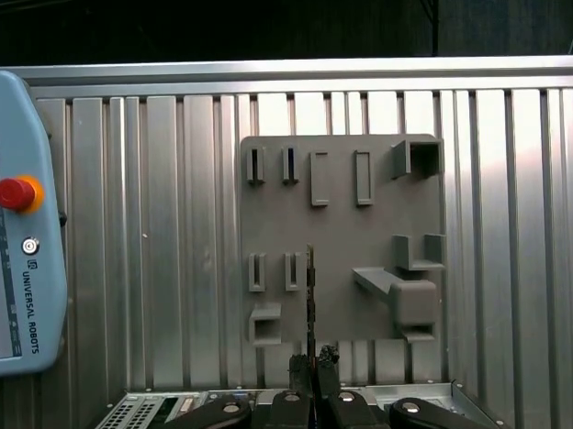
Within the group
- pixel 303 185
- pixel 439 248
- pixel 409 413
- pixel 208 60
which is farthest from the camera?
pixel 208 60

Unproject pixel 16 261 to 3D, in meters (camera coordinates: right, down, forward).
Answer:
(-0.258, 0.045, 0.343)

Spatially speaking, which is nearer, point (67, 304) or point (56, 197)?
point (56, 197)

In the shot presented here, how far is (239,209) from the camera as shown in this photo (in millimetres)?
385

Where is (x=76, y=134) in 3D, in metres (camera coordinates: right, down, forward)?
(-0.223, -0.085, 0.385)

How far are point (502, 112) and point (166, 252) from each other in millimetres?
393

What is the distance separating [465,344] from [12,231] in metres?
0.47

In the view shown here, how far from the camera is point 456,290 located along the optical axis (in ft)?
1.27

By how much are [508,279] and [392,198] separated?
0.507 ft

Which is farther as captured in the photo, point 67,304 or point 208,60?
point 208,60

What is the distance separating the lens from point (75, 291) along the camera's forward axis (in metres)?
0.38

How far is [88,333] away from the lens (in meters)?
0.38

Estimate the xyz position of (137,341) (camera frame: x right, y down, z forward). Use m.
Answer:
(-0.158, 0.135, 0.382)

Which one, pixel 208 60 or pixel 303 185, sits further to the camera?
pixel 208 60

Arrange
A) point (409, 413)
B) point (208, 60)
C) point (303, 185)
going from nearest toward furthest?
point (409, 413), point (303, 185), point (208, 60)

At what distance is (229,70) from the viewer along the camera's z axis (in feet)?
1.27

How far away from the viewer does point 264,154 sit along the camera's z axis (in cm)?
38.2

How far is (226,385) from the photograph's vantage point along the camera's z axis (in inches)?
15.10

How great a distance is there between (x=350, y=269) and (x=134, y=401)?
25.1 cm

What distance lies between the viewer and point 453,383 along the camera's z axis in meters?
0.38

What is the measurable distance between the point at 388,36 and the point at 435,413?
1.32 metres

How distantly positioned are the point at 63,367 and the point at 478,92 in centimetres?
53.5

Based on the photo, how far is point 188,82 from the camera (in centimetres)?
38.9
